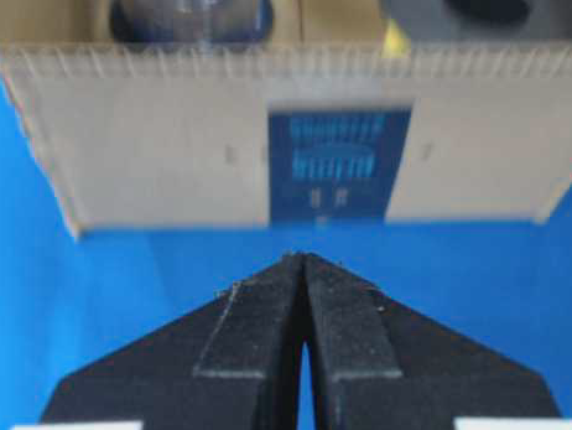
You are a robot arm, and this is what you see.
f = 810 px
* **the spot at pixel (37, 262) camera range (m):** 0.334
* **depth excess of the spot at pixel (360, 206) over the spot at pixel (385, 104) (m):** 0.064
* **depth at the spot at pixel (224, 81) (m):** 0.254
* **the spot at pixel (447, 166) depth (m):** 0.309
* **the spot at pixel (518, 212) depth estimate (m):** 0.345
* **the spot at pixel (97, 195) z distance from camera (m):** 0.317
